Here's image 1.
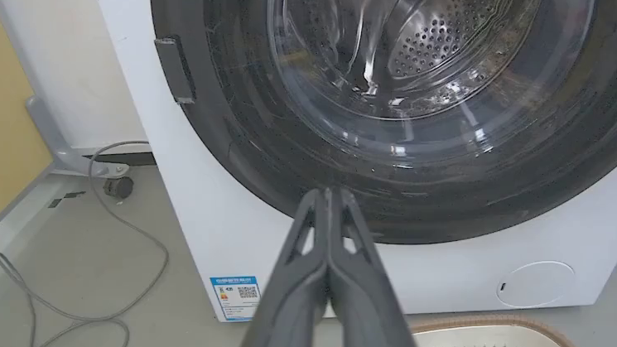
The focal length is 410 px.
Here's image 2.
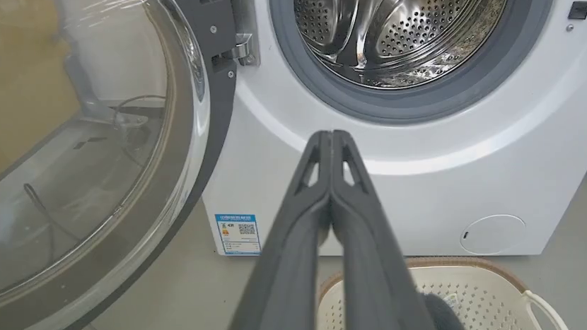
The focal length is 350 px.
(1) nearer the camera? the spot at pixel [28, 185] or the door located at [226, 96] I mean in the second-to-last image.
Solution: The door located at [226, 96].
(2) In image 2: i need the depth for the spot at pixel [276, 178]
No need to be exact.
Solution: 54 cm.
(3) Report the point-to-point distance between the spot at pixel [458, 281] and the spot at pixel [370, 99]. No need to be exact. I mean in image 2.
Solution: 30 cm.
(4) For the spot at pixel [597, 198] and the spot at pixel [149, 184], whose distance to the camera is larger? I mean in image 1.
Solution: The spot at pixel [149, 184].
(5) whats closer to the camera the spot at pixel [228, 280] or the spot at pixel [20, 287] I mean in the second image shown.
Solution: The spot at pixel [20, 287].
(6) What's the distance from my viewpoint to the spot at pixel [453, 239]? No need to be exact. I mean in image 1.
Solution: 47 cm.
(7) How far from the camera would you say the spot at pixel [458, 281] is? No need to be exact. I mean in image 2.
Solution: 50 cm.
